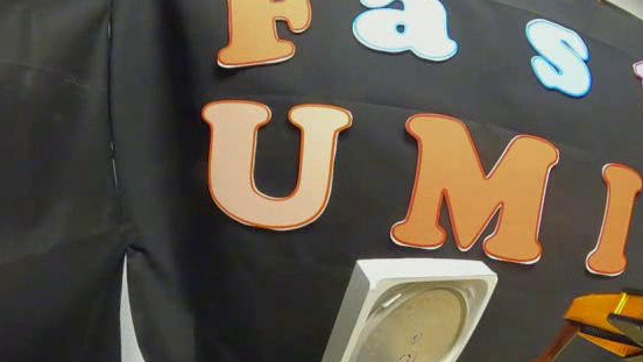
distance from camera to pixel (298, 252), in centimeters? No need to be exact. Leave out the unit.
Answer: 78
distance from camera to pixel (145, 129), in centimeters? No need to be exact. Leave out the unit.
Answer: 82
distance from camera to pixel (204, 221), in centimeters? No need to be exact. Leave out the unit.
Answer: 83
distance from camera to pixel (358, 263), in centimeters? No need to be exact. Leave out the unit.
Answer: 38
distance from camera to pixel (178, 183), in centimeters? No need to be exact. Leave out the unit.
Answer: 84
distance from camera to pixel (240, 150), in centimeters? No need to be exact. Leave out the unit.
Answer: 79
